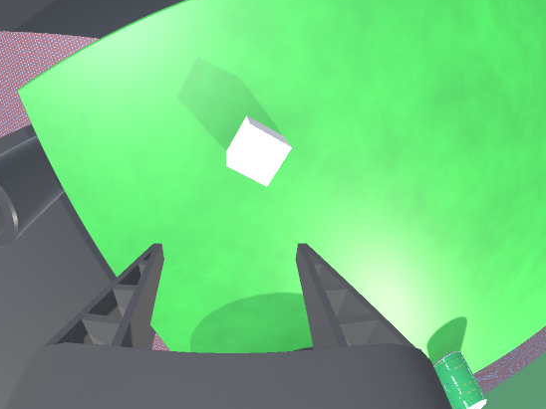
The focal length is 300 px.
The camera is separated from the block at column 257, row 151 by 199 mm.
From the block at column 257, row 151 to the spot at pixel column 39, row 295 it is 600 mm.
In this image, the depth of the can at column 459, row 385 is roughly 383 mm.
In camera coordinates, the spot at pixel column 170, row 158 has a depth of 225 mm.
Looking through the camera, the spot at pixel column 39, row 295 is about 475 mm away.
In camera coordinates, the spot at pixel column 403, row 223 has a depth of 286 mm.
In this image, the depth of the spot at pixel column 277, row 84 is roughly 211 mm.
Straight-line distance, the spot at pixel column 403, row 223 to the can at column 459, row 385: 363 mm.
